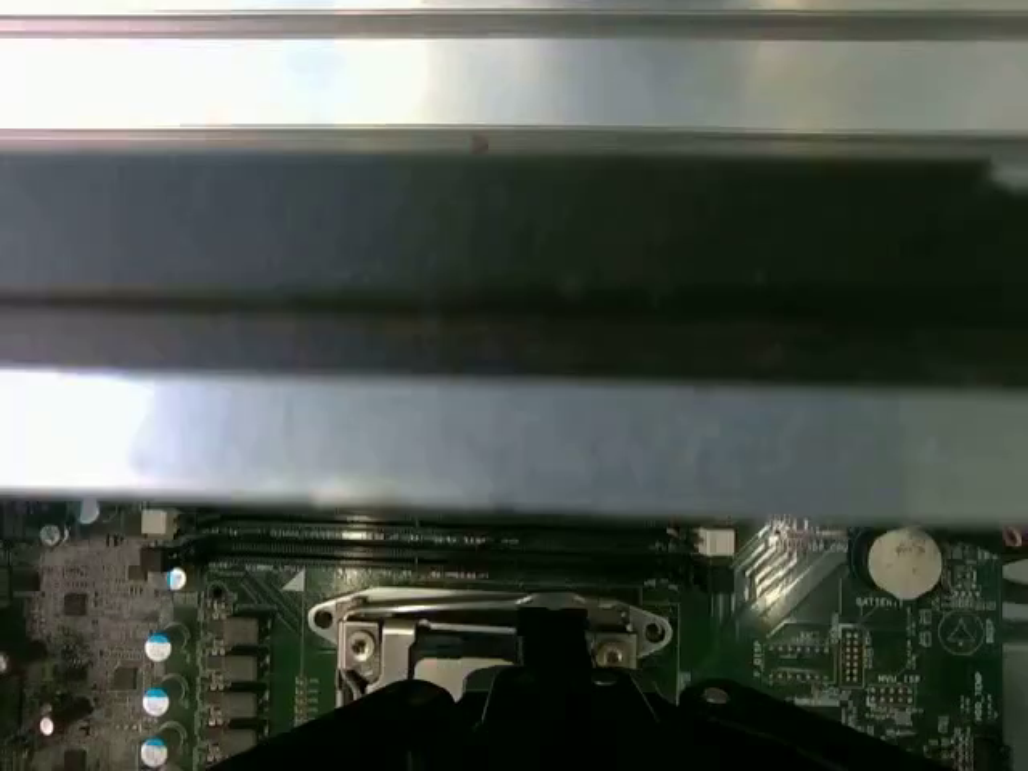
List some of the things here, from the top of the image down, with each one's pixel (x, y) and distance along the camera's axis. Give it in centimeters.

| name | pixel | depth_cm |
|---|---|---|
| silver metal bar | [954, 89] | 20.4 |
| green motherboard | [183, 640] | 18.2 |

